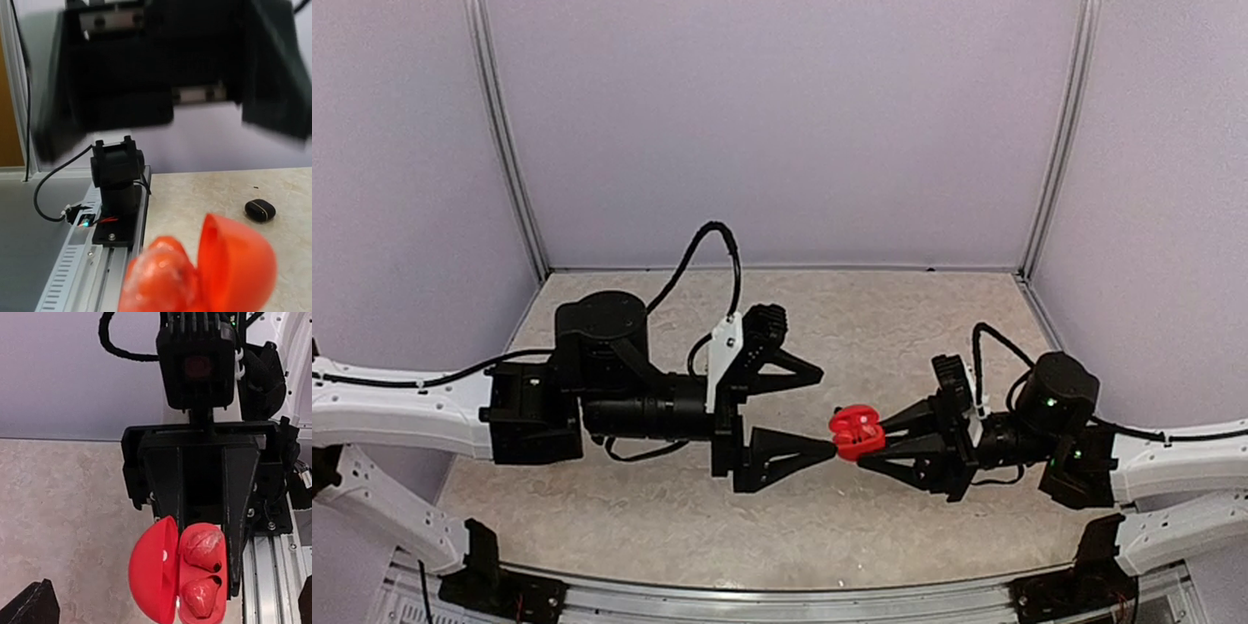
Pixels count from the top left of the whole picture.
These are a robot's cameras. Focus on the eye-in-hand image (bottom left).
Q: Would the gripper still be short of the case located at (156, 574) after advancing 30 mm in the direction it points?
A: No.
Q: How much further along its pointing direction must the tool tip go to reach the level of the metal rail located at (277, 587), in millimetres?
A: Approximately 203 mm.
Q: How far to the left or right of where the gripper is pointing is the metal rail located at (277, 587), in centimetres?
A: 13.8 cm to the right.
